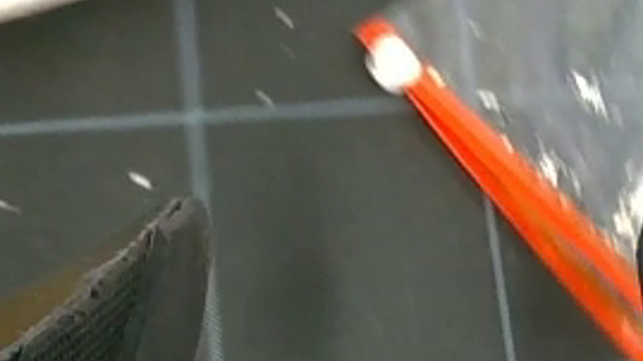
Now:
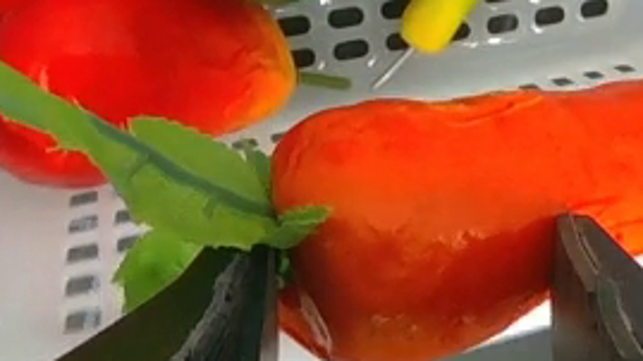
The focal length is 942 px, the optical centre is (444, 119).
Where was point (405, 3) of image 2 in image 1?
out of view
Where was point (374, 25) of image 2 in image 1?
out of view
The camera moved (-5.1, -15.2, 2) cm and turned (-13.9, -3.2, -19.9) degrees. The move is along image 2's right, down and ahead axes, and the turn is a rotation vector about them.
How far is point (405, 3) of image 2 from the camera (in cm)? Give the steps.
In image 1: out of view, so can't triangulate
Depth by eye ≈ 27.4 cm
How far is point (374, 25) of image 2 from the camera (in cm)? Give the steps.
In image 1: out of view, so can't triangulate
Depth by eye ≈ 27.0 cm
